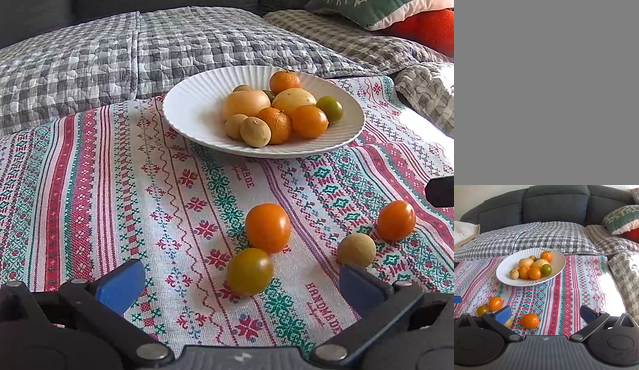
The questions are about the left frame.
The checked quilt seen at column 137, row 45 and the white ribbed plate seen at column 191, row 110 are 198 millimeters apart.
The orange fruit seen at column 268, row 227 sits 202 millimeters from the camera.
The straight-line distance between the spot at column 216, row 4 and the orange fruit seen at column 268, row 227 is 797 millimeters.
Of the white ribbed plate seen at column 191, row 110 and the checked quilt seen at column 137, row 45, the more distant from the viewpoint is the checked quilt.
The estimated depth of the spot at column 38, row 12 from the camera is 658 millimeters.
